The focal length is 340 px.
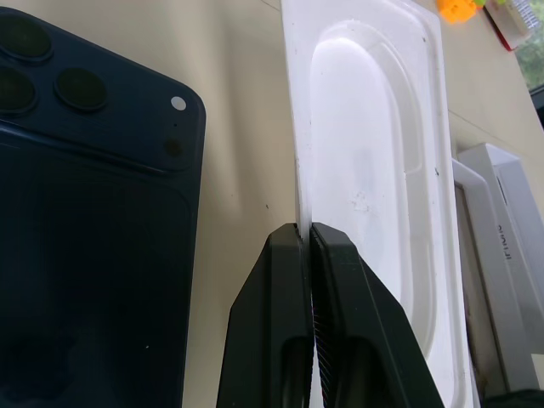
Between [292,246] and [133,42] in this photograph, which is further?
[133,42]

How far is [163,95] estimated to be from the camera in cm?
14.1

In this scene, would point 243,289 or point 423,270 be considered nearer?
point 243,289

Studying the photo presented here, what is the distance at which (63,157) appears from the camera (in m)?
0.11

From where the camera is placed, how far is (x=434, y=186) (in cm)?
14.9

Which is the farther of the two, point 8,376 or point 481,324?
point 481,324

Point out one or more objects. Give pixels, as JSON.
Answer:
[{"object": "lid", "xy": [510, 230]}]

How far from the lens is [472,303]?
264 millimetres

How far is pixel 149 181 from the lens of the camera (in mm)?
128

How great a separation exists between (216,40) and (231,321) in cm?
16.3

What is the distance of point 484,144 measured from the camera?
0.31m

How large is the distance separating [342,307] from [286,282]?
0.01 metres

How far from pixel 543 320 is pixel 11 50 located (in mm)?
429

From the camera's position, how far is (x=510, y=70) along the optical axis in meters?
0.57

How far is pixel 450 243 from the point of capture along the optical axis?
148 mm

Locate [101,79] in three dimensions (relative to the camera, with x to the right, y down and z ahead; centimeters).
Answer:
(-6.6, -4.9, 12.7)

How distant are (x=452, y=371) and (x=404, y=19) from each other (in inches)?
6.22

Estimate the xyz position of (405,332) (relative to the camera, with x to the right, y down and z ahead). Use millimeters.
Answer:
(25, 24, 62)
